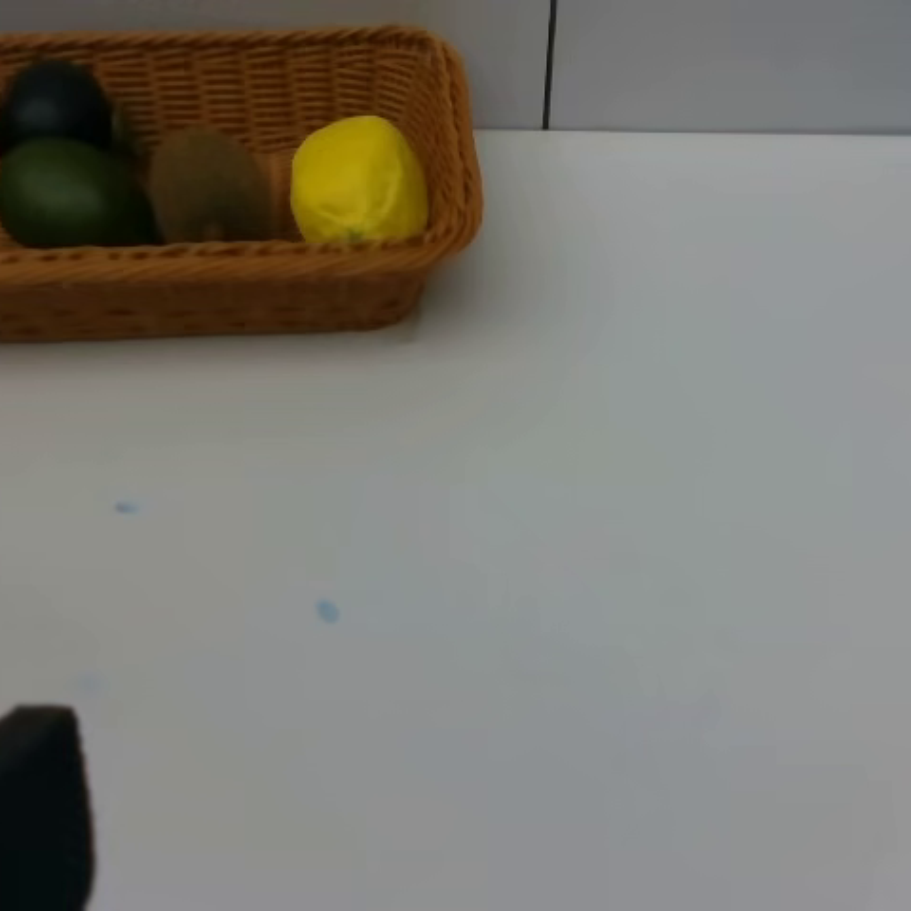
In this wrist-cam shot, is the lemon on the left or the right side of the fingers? Left.
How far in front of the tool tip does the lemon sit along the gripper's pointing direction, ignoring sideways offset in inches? ~14.8 inches.
